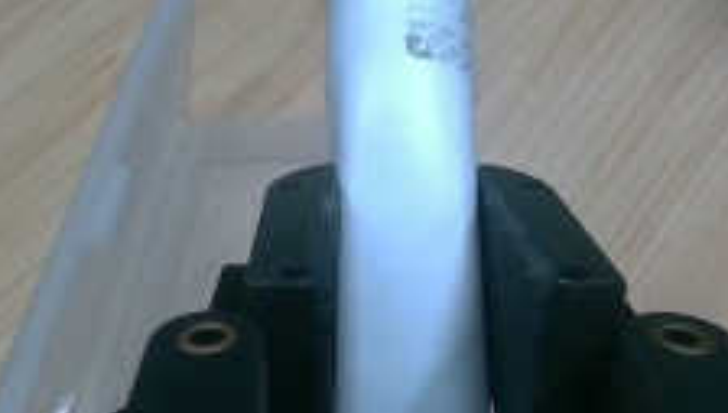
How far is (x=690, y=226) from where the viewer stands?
0.217 metres

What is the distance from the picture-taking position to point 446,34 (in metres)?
0.114

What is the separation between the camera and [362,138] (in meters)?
0.102

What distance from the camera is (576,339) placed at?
7.6cm

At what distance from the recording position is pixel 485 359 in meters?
0.092

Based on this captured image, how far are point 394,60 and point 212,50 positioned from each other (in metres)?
0.212

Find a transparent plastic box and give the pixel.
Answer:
(141, 186)

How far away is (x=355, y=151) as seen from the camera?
10.1cm

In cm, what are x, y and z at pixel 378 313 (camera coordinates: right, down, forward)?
(0.2, 1.4, 9.1)

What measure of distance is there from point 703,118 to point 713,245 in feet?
0.167

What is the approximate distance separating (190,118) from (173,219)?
0.181ft

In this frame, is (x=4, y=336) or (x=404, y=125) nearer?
(x=404, y=125)

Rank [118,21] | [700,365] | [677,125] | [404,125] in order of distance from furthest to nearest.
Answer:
[118,21]
[677,125]
[404,125]
[700,365]

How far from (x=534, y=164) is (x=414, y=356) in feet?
0.532

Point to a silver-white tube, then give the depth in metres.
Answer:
[404, 219], 0.096 metres

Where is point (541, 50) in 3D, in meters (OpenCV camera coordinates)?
(0.067, -0.059, 0.271)

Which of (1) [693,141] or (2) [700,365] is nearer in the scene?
(2) [700,365]

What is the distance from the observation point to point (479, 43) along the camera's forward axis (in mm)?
279

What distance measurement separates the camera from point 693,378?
2.64 inches
